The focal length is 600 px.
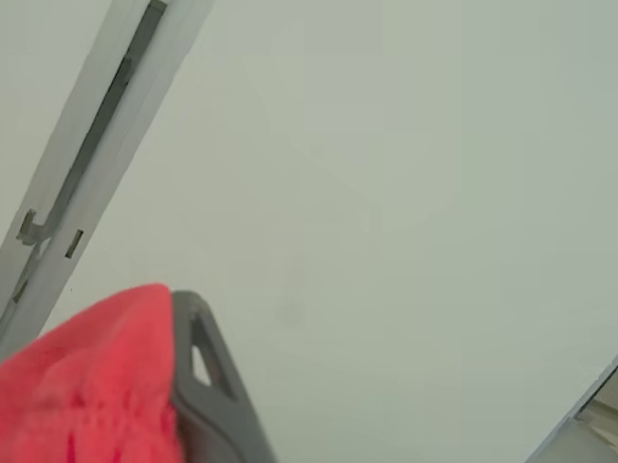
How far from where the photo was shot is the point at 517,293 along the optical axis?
967mm

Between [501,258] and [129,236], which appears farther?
[501,258]

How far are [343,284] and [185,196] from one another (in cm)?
25.9

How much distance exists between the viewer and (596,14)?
80.0cm

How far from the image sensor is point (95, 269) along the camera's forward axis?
640mm

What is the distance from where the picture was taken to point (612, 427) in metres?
4.051

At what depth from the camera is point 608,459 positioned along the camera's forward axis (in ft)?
11.730

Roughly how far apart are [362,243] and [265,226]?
14.1 centimetres

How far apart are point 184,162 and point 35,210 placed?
16.7 cm

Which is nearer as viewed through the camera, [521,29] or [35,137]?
[35,137]

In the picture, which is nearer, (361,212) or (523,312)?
(361,212)

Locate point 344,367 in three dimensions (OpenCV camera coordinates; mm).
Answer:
(47, 193, 881)

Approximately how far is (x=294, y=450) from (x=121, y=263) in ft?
1.415

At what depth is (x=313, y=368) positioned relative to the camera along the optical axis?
2.804 feet

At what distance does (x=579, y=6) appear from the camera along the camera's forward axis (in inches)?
30.91

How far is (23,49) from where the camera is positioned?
0.514 meters

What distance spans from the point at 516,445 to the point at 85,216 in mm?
897

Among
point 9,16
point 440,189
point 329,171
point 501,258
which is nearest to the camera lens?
point 9,16

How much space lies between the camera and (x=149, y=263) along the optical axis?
670 mm

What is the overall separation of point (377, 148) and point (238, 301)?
0.244 metres

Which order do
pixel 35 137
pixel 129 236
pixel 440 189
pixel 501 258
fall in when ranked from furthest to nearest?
1. pixel 501 258
2. pixel 440 189
3. pixel 129 236
4. pixel 35 137

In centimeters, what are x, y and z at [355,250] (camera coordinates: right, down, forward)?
(5.4, 2.5, 79.2)

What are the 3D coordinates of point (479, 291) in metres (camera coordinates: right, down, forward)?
(0.233, 0.087, 0.932)
